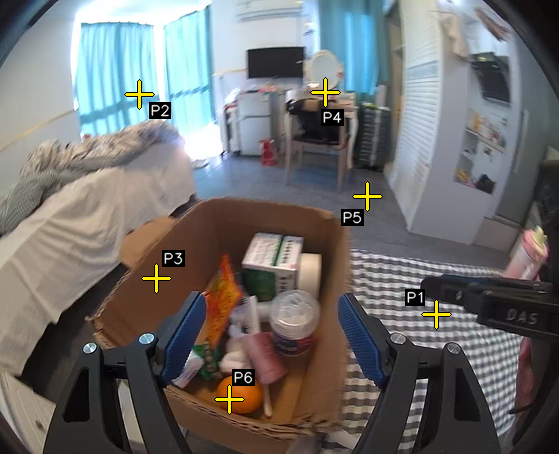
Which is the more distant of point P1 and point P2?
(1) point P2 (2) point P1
(1) point P2
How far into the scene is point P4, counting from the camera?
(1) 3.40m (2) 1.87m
(2) 1.87m
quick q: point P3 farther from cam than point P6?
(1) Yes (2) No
(1) Yes
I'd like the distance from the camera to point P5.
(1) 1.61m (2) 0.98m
(1) 1.61m
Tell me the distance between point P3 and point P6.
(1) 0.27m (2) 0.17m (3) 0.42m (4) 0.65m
(2) 0.17m
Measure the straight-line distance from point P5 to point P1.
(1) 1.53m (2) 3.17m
(1) 1.53m
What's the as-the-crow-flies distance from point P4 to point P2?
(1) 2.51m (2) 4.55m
(1) 2.51m
